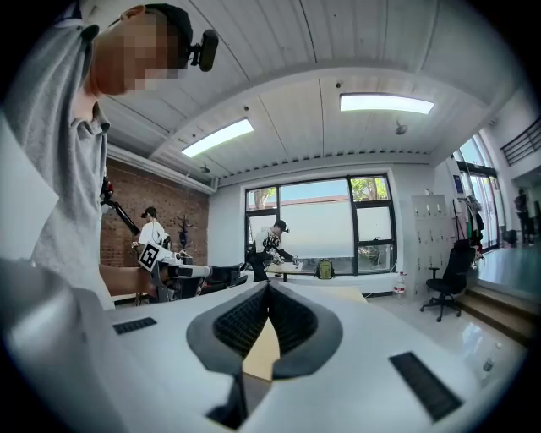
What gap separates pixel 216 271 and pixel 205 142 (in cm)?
174.9

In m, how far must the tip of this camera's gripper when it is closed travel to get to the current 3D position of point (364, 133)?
2.817

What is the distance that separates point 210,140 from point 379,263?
4.022 metres

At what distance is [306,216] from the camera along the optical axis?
301.4cm

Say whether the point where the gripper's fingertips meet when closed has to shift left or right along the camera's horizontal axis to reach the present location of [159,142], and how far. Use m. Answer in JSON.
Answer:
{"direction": "left", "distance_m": 1.970}

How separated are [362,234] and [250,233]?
2797 millimetres

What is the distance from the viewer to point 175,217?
275.0 cm

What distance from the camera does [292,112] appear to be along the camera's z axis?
1.503 meters

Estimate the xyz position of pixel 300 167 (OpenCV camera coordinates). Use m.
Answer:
(0.739, -1.234, 2.748)

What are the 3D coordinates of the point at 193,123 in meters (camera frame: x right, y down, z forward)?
(-1.025, -1.344, 1.371)

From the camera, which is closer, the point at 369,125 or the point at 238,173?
the point at 369,125

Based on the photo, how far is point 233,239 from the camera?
11.013ft

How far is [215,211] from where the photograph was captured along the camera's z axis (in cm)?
368.5

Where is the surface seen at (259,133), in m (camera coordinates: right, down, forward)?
(-0.141, -1.501, 1.934)

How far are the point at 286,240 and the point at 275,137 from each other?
228.4 centimetres

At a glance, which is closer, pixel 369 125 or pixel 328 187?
pixel 369 125

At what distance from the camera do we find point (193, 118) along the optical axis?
1.312 m

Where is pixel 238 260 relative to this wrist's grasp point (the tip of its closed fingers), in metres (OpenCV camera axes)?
(-0.765, 0.998, 3.133)

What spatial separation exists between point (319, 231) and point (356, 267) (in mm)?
1164

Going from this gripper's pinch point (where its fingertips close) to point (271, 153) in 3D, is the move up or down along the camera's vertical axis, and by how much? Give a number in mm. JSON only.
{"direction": "up", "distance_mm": 1481}

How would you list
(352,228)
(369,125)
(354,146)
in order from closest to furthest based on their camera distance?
(369,125) < (354,146) < (352,228)

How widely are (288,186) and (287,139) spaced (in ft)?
4.311

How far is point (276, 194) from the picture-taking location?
333.0 centimetres

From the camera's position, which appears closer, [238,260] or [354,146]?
[354,146]

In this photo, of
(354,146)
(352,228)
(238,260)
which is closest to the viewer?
(354,146)

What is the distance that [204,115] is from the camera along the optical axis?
127.0 cm

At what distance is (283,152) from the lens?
2492 millimetres
